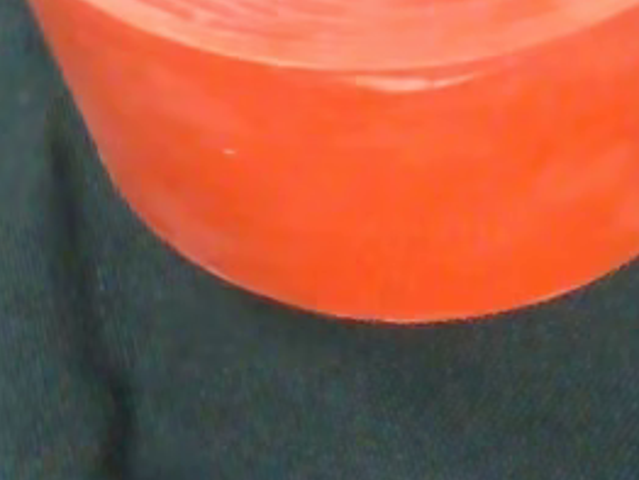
Q1. What depth does the camera see the spot at (125, 388) at, in mm? A rough figure will do. Just the number.
A1. 176

Q2. Would the spot at (440, 164) be farther from the viewpoint than the spot at (84, 417)? Return a boolean.
A2. false

Q3. Give me the range from the camera to the spot at (64, 110). Use mm. A rough figure will do. Just the number.
A3. 200

Q4. How far off is the spot at (74, 176) from whoever took this picture, in mm? A rough figure will do. Just the number.
A4. 194

Q5. Camera-to-spot at (171, 364) range, in mm? A rough figure will do. Just the number.
A5. 177

Q6. In this picture, how far from the camera is the spot at (86, 142), in mm? A rough figure will do. Just the number.
A6. 196

Q7. Taking depth into account, what's the distance between the spot at (84, 417) and the spot at (64, 110), in mm? A rough figure will do. Just the number.
A7. 46

